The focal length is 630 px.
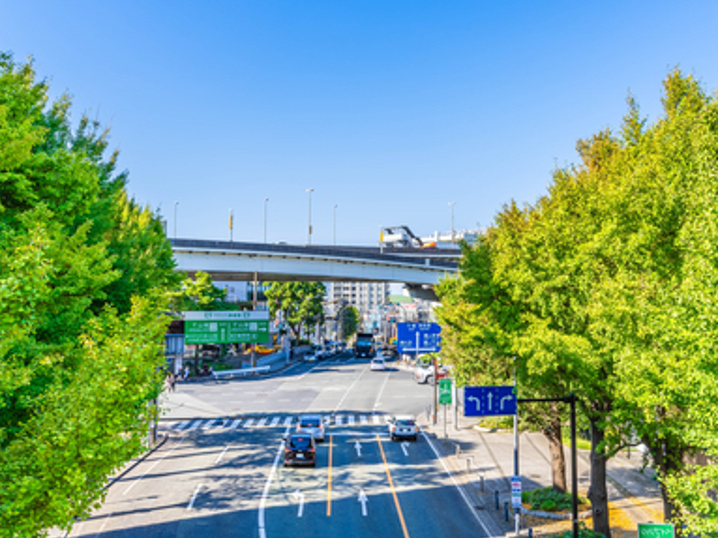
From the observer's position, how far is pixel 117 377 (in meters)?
15.3

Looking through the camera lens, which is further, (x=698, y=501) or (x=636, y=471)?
(x=636, y=471)

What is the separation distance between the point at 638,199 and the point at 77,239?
52.9ft

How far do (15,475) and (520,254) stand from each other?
58.5ft

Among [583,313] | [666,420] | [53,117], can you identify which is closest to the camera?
[666,420]

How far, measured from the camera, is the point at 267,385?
67.2 meters

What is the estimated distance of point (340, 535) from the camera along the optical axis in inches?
938

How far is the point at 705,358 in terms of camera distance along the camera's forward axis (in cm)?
1245

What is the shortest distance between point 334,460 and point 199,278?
36.0 m

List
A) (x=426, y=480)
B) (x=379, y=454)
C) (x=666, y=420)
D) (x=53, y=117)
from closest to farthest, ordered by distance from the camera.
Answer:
1. (x=666, y=420)
2. (x=53, y=117)
3. (x=426, y=480)
4. (x=379, y=454)

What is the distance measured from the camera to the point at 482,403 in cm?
2411

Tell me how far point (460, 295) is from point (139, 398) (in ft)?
53.0

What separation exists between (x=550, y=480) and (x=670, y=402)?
17473 mm

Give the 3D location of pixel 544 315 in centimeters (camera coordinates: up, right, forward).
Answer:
(-174, 692, 2272)

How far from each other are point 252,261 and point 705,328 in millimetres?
48606

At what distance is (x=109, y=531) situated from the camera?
25.4 metres

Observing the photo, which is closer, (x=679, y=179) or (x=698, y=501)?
(x=698, y=501)

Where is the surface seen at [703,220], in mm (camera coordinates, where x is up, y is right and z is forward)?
(1084, 7794, 13244)

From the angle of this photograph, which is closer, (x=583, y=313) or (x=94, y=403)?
(x=94, y=403)

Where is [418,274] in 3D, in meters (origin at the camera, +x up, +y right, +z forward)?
(-0.52, 6.20, 62.91)

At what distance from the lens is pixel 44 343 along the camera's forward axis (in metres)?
17.6

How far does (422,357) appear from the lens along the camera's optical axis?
7610cm

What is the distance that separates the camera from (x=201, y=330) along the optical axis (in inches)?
1858
